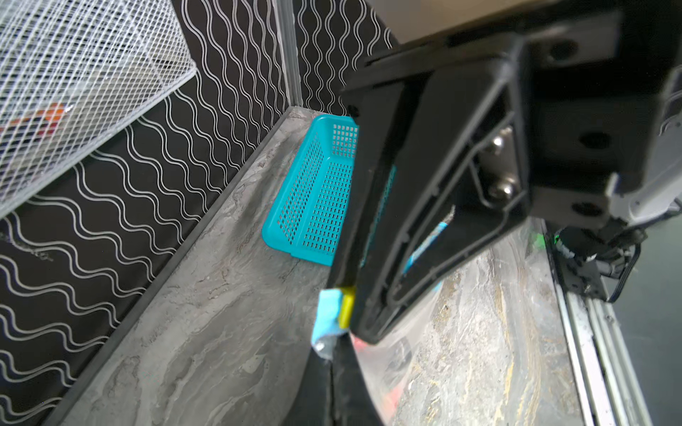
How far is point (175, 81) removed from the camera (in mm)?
280

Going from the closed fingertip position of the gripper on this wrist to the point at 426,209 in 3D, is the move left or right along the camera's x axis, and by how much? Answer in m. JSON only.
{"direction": "right", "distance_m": 0.029}

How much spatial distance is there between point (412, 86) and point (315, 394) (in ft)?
0.304

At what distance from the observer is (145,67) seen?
0.244 metres

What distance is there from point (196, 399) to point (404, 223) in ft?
1.477

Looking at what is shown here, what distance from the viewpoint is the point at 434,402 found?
1.160 feet

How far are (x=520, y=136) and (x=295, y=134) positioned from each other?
682 millimetres

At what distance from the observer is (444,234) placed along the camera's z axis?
9.5 cm

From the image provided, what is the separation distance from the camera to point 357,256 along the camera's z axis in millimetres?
84

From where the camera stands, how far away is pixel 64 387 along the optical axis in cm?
37.0

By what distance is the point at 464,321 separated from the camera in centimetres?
41.9

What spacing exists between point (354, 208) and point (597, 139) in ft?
0.249

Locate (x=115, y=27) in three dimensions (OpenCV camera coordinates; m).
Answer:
(-0.194, -0.142, 0.210)

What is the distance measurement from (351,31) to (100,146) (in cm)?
59.7

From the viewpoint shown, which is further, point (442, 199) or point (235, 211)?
point (235, 211)

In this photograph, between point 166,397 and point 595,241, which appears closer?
point 166,397

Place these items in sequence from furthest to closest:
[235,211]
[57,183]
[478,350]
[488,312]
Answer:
1. [235,211]
2. [488,312]
3. [478,350]
4. [57,183]

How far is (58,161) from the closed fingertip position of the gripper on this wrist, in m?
0.262

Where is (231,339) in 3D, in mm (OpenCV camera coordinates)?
(-172, 219, 397)

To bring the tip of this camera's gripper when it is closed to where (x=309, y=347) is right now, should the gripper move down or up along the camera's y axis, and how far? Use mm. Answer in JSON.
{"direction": "down", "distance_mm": 178}

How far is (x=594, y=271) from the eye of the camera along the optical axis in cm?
44.3

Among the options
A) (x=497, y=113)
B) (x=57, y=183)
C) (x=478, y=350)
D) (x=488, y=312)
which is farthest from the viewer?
(x=488, y=312)

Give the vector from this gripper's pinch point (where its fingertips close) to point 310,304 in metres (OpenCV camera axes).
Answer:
(-0.044, 0.127, 0.338)

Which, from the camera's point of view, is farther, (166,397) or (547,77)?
(166,397)

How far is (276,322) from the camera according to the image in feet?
1.358

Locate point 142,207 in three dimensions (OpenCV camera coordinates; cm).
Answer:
(-34.4, 1.5, 42.5)

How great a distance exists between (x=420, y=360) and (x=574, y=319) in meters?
0.290
